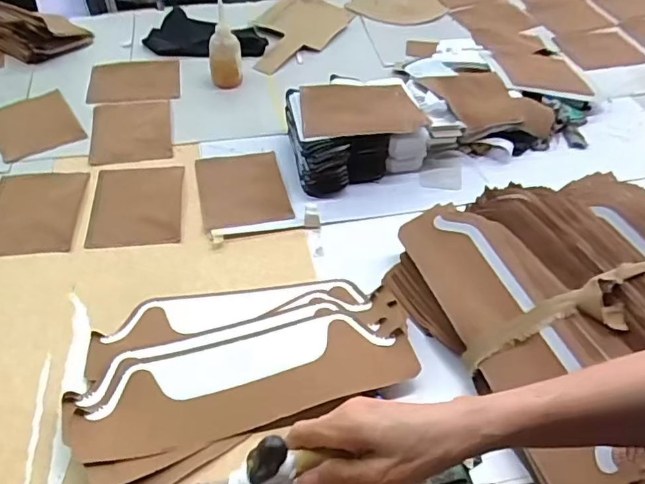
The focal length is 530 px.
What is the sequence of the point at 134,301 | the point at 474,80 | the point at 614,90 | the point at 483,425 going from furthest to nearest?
the point at 614,90 > the point at 474,80 > the point at 134,301 > the point at 483,425

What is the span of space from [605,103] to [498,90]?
0.892ft

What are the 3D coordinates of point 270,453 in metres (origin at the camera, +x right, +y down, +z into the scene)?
(-0.035, 0.144, 0.352)

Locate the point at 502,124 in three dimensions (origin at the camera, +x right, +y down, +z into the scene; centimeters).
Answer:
(34.3, -22.2, 101.4)

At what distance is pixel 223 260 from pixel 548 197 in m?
0.495

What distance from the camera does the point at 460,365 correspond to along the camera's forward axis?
66.7 cm

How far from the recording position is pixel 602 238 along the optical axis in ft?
2.351

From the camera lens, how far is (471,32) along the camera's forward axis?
1.320 meters

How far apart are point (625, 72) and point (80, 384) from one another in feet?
4.185

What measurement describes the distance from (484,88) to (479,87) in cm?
1.2

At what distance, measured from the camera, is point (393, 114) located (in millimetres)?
911

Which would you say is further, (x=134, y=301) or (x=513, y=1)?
(x=513, y=1)

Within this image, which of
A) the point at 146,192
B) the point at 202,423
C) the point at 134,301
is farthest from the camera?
the point at 146,192

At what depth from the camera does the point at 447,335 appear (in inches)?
26.88

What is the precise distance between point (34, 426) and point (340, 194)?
555 millimetres

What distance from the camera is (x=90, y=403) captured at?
2.010 feet

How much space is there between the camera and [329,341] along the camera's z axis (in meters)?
0.679

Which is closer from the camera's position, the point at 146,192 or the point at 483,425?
the point at 483,425

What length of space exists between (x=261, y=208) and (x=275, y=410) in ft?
1.220

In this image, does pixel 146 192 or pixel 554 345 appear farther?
pixel 146 192

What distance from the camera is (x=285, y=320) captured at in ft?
2.333

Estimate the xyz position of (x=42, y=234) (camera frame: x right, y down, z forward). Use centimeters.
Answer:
(-44.6, -1.1, 84.0)

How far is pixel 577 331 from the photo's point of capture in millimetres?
622
